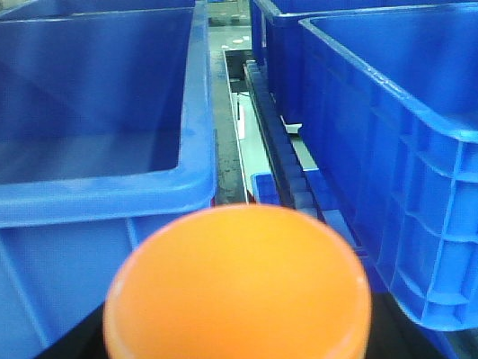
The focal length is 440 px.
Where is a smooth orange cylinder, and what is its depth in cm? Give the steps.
Position in the image: (235, 288)
Edges: (103, 317), (370, 317)
Size in pixels = 370 - 103 = 267 px
Actual size ≈ 4.6 cm
Depth = focal length · actual size / size in pixels = 440 · 4.6 / 267 = 7.6 cm
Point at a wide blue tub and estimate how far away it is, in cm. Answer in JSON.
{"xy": [84, 192], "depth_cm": 19.4}
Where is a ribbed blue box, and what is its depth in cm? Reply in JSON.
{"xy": [453, 198], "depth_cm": 26.7}
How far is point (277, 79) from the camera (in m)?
0.650
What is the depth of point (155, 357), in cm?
7.1
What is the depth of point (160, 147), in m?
0.609
